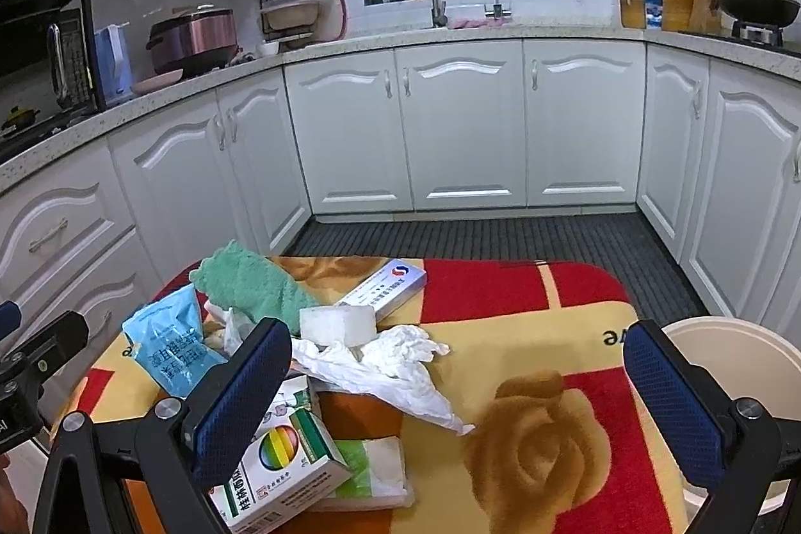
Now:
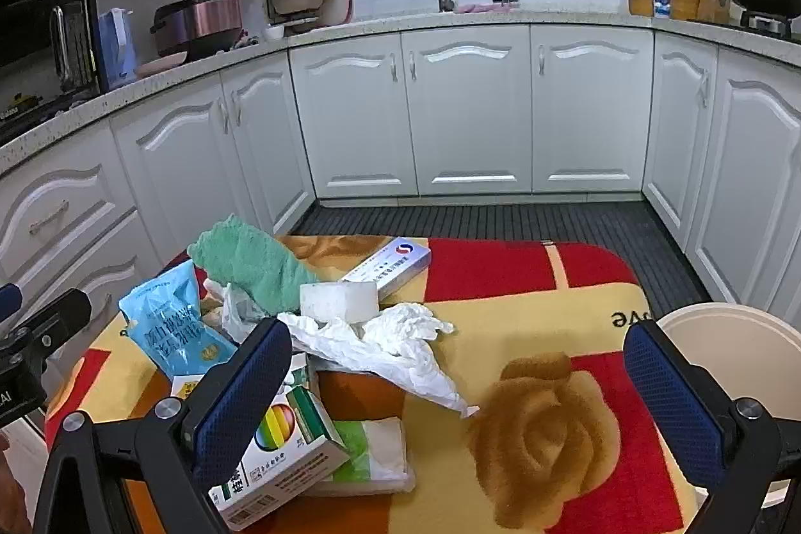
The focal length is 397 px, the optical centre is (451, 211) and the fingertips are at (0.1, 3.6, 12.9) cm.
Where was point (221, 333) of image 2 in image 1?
[223, 356]
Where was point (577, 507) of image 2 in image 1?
[570, 519]
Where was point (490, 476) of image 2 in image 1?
[485, 490]
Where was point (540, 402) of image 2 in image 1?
[533, 419]
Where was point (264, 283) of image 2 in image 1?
[265, 306]
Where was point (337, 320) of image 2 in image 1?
[337, 344]
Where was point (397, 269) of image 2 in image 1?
[393, 291]
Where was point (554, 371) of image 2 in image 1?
[547, 389]
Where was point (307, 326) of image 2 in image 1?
[308, 350]
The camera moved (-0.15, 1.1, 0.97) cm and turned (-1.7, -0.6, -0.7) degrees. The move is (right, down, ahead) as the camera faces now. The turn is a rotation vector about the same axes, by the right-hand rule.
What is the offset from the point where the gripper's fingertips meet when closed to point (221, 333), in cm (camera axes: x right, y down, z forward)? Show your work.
Same point in image 1: (223, 356)
Lens distortion: too large to triangulate
Depth by eye ≈ 28.2 cm
Right of the camera ≈ -19.5 cm
Down from the camera ≈ 10.3 cm
Offset = (right, down, depth) − fingertips = (-19.5, 10.3, 28.2) − (0.1, 3.6, 12.9) = (-19.6, 6.7, 15.3) cm
If I closed now, would that point be between the fingertips? no
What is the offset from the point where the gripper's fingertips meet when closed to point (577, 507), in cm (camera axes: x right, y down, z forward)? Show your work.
Same point in image 1: (570, 519)
Lens distortion: too large to triangulate
Depth by eye ≈ 18.0 cm
Right of the camera ≈ 7.5 cm
Down from the camera ≈ 17.8 cm
Offset = (right, down, depth) − fingertips = (7.5, 17.8, 18.0) − (0.1, 3.6, 12.9) = (7.4, 14.2, 5.1) cm
If I closed now, would that point be between the fingertips? no
